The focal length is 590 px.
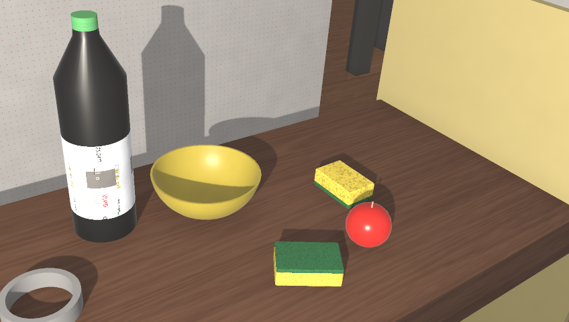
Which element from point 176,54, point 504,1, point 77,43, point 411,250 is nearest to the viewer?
point 77,43

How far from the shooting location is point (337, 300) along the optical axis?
0.760 m

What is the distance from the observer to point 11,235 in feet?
2.688

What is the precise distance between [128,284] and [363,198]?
391mm

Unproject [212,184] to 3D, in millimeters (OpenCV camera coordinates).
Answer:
(-117, 39, 951)

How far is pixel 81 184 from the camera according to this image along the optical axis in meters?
0.771

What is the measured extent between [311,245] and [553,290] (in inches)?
20.95

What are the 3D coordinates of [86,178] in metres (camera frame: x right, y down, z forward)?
(-0.257, 0.023, 0.764)

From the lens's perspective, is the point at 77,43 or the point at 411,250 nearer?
the point at 77,43

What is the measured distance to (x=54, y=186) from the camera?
1161mm

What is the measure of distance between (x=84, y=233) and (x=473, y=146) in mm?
720

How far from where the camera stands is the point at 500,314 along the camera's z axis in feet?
3.864

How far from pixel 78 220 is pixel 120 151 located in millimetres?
124

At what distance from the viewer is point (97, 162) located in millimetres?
753

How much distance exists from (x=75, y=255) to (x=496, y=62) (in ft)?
2.498

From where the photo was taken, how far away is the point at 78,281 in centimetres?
72.0

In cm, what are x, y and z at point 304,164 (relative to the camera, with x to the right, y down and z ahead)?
(3.5, 0.7, 103.8)

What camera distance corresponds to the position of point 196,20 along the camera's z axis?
1.178m

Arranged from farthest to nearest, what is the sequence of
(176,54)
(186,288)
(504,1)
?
(176,54)
(504,1)
(186,288)

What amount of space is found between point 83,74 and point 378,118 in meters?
0.674

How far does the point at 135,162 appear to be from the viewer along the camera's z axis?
1252 millimetres

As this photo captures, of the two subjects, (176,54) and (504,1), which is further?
(176,54)

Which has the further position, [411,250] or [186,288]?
[411,250]
